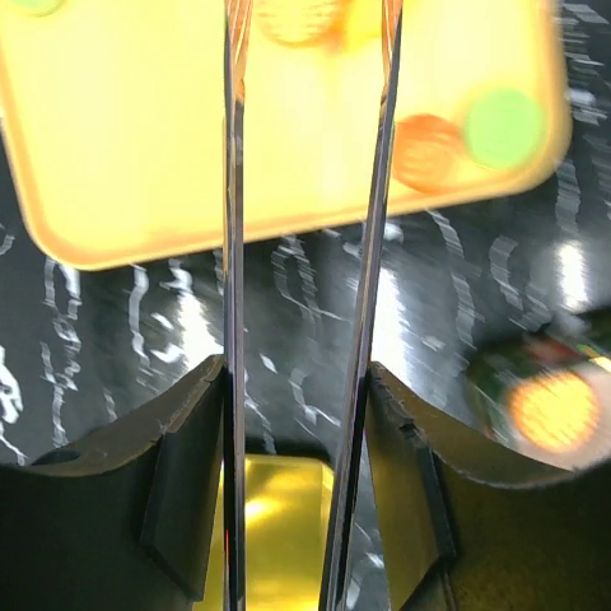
Along where the gripper points, the separation between its tips and the yellow tray near (107, 88) is 198 mm.
In this image, the yellow tray near (107, 88) sits on the gripper's left.
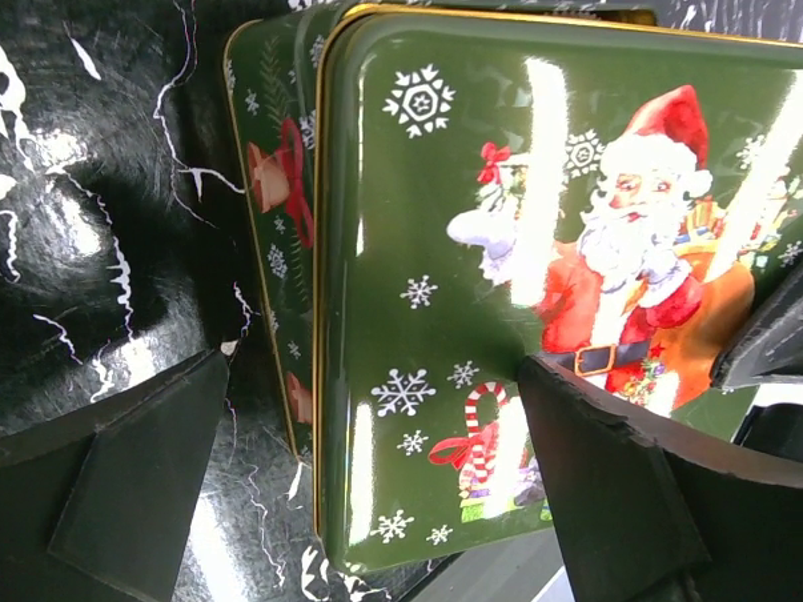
Along where the gripper points, the separation between its tips and the lid near (570, 191) is 24 mm.
In this image, the lid near (570, 191) sits on the gripper's right.
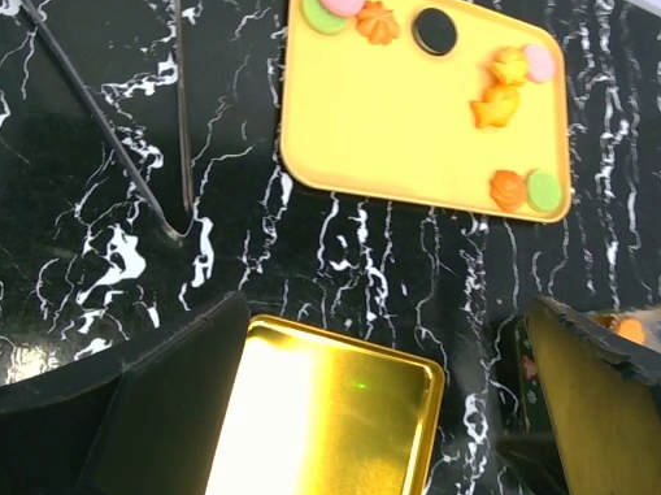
Along where the gripper points, the separation between its tips and the yellow tray near (379, 124) is 297 mm.
In this image, the yellow tray near (379, 124) sits on the gripper's left.
